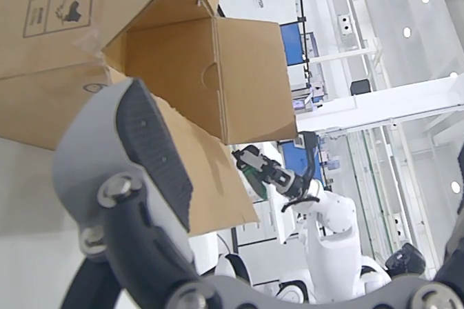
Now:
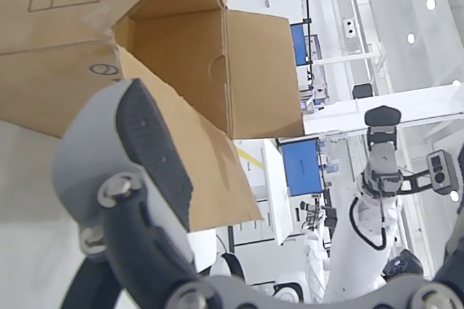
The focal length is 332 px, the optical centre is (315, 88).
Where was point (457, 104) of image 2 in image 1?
[455, 96]
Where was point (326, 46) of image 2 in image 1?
[322, 43]
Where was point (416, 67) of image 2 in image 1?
[413, 61]
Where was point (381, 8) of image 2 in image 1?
[376, 3]
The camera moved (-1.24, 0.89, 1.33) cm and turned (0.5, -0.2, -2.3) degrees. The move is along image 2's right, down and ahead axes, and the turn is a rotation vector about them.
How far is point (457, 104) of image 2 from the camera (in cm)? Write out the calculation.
Same point in image 1: (455, 96)
Lens distortion: small
Corrected for the turn = (455, 96) rotated by (-0.5, 0.2, 2.3) degrees = (456, 105)
Shift in x = 456 - 457 = -1 px, too small to triangulate
Depth by eye ≈ 559.4 cm
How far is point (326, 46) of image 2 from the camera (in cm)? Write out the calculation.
Same point in image 1: (322, 43)
Lens distortion: small
Corrected for the turn = (322, 43) rotated by (-0.5, 0.2, 2.3) degrees = (325, 46)
Shift in x = 325 - 326 = -1 px, too small to triangulate
Depth by eye ≈ 680.0 cm
